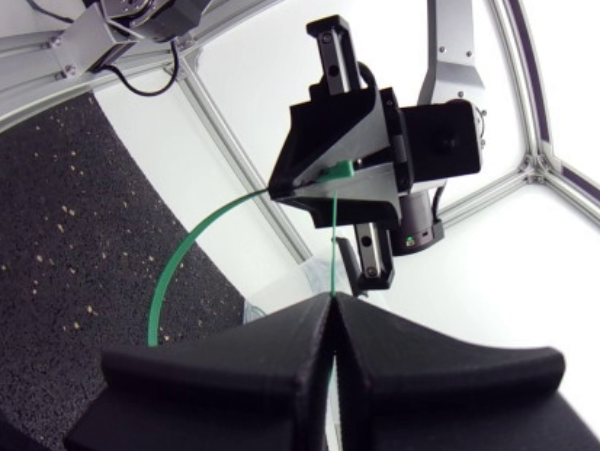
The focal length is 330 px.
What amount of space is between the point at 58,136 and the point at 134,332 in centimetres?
19.7

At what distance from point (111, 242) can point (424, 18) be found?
0.753m

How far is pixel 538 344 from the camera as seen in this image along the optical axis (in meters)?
0.502

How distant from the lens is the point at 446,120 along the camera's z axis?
0.181 m

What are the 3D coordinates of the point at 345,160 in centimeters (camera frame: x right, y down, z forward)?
(2.1, -3.0, 15.3)

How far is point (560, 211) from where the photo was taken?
68.9 cm

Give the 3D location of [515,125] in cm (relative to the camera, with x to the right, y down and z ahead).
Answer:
(59.5, -27.7, 75.1)

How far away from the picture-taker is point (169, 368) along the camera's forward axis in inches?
1.56

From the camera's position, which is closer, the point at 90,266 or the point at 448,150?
the point at 448,150

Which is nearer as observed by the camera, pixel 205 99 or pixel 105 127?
pixel 105 127

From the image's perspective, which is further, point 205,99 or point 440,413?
point 205,99

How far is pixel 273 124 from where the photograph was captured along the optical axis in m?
0.742

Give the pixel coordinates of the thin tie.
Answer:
[163,277]

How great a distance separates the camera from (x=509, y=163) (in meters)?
0.823

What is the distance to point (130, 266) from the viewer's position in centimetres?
29.0

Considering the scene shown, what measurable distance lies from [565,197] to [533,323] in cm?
41.1

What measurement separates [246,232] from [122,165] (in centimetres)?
35.1

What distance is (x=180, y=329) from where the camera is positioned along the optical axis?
1.042 ft
